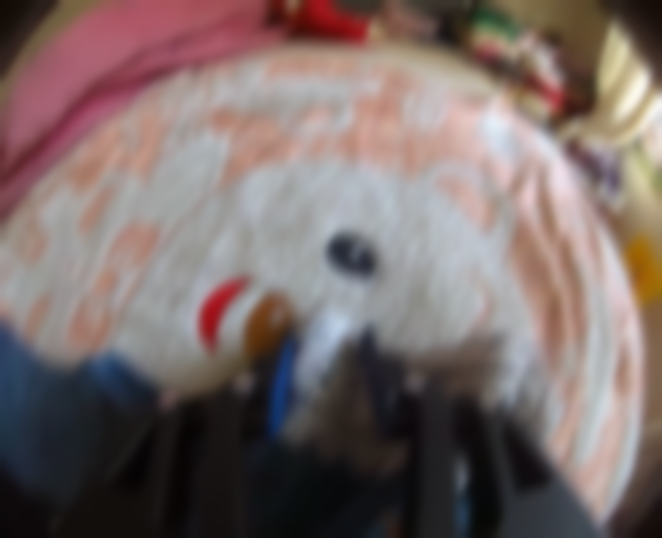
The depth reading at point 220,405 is 6 centimetres.
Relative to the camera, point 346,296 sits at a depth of 13 centimetres.
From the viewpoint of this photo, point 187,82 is 29 centimetres away.
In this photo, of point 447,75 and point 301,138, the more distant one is point 447,75.
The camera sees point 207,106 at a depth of 25 centimetres.
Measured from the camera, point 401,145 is 21 centimetres away.
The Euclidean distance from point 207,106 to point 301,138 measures 17 centimetres.
